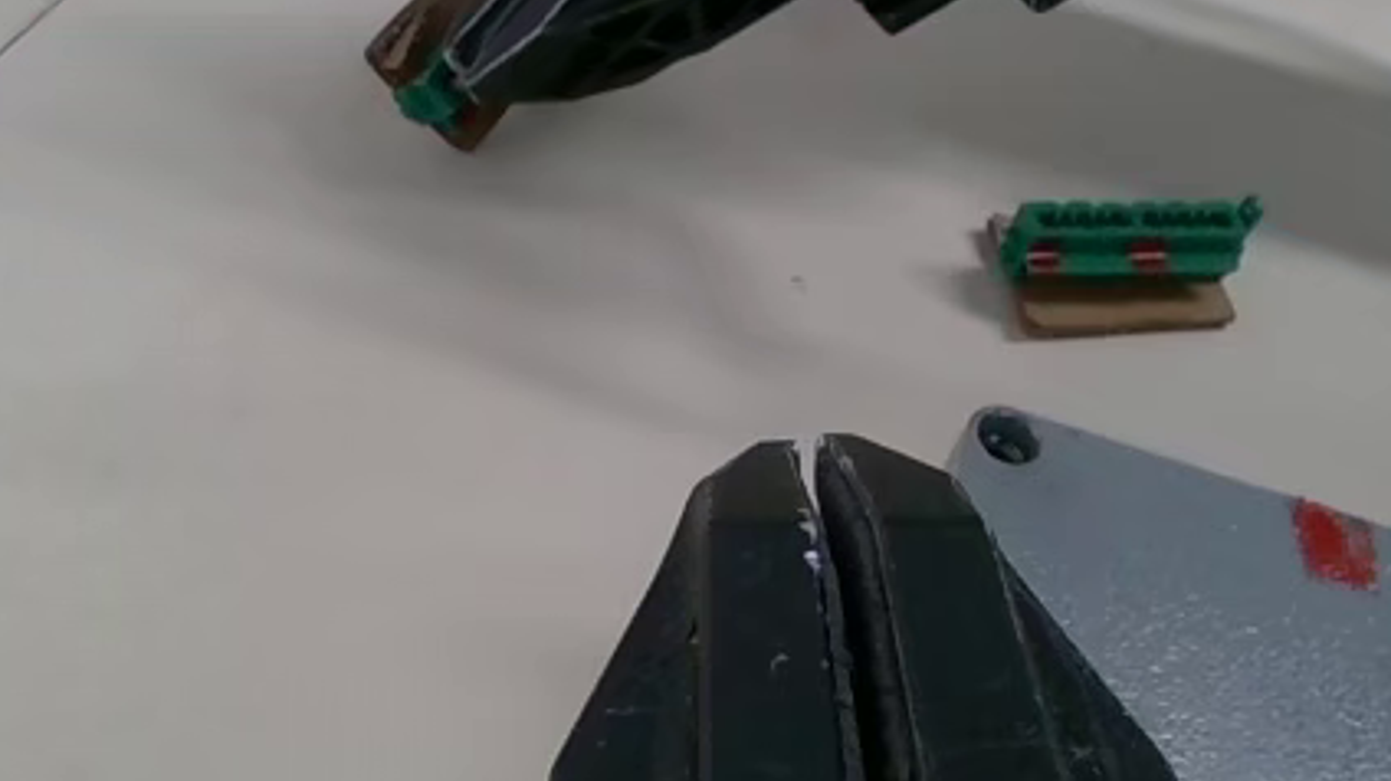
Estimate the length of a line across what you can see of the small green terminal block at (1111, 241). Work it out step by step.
Physical span: about 4.7 cm
Edges: (998, 243), (1244, 239)
Apparent span = sqrt((1244 - 998)^2 + (243 - 239)^2) = 246 px
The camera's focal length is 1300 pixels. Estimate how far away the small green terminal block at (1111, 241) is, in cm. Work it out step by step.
Distance from the camera = focal length * physical span / apparent span = 1300 * 4.7 / 246 = 24.8 cm
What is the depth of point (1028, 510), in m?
0.144
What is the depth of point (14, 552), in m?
0.193
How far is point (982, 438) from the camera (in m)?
0.153
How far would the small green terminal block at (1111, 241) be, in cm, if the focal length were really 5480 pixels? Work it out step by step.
Distance from the camera = focal length * physical span / apparent span = 5480 * 4.7 / 246 = 104.7 cm
